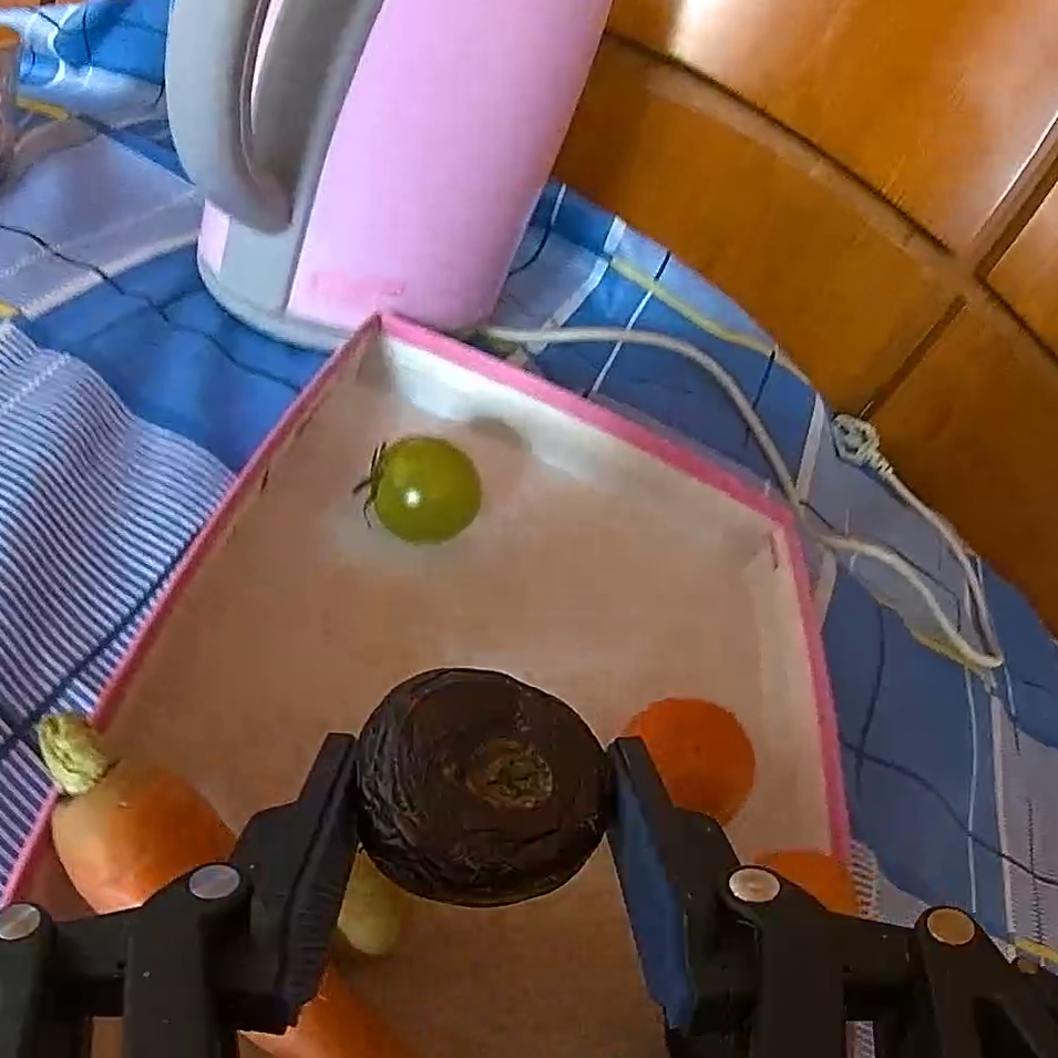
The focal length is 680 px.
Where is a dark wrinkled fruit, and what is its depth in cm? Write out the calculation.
Location: (484, 800)
Opposite edges: (359, 794), (612, 779)
Span in the image = √((612 - 359)² + (794 - 779)²) = 253 px
Physical span ≈ 4.0 cm
Distance from the camera = focal length × physical span / span in the image = 680 × 4.0 / 253 = 10.8 cm
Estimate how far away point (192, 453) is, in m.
0.196
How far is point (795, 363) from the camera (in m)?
0.409
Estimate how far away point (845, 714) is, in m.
0.246
